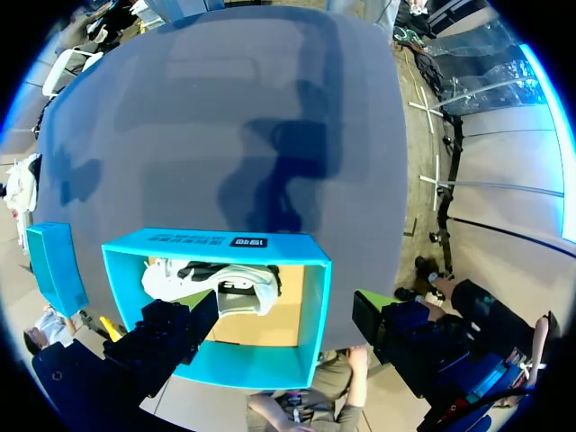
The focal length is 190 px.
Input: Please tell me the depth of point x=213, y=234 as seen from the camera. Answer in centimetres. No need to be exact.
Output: approx. 33 cm
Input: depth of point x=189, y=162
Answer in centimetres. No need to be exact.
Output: approx. 33 cm
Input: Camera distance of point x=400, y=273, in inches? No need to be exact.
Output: approx. 52 in
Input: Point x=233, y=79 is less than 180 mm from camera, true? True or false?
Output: false
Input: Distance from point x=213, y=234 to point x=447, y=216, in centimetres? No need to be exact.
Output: approx. 166 cm
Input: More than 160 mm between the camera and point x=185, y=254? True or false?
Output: true
